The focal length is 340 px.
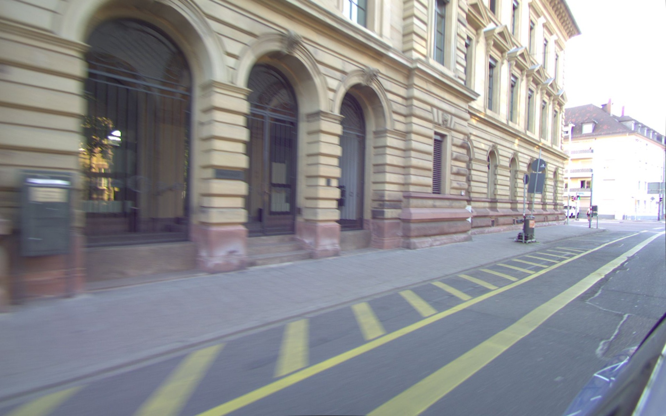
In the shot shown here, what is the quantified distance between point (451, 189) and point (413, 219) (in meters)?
2.99

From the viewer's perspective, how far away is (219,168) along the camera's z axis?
6.71 metres

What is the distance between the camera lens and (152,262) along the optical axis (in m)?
6.28

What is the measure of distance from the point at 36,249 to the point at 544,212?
27949 mm

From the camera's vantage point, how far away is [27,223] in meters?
4.44

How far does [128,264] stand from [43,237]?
163cm

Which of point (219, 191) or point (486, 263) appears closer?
point (219, 191)

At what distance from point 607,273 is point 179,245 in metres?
9.44

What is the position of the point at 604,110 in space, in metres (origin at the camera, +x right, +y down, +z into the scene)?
(40.57, -13.31, 50.70)

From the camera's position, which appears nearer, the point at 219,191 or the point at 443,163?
the point at 219,191

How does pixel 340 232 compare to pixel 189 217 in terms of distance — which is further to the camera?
pixel 340 232

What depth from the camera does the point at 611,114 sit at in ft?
162

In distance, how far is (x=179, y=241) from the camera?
22.5 feet

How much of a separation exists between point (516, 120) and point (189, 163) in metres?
20.8

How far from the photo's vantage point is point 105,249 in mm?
5792

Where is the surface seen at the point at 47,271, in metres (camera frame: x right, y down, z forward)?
(-3.99, 0.92, 4.88)

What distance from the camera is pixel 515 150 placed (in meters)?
20.5

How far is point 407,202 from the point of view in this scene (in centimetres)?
1112

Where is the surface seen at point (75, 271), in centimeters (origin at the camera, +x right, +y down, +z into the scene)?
(-374, 96, 509)

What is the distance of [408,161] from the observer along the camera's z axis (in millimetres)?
11088

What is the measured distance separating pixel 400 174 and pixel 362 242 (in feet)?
8.04

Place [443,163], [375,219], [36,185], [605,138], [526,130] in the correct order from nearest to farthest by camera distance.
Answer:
[36,185], [375,219], [443,163], [526,130], [605,138]

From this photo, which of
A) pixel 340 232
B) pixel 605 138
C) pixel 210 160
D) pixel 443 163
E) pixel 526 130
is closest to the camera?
pixel 210 160
